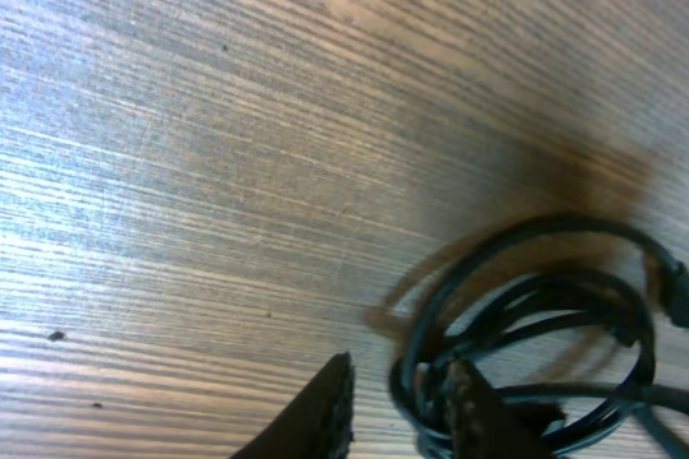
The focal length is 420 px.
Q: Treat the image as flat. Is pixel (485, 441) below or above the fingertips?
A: In the image, pixel (485, 441) is below the fingertips.
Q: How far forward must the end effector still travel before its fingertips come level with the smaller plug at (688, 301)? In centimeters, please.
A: Looks like 9.0 centimeters.
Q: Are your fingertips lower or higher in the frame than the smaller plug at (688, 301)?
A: In the frame, the fingertips appear lower than the smaller plug at (688, 301).
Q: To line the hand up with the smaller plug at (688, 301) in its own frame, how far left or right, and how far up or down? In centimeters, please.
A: Move the gripper 13.4 centimeters to the right and 4.4 centimeters down.
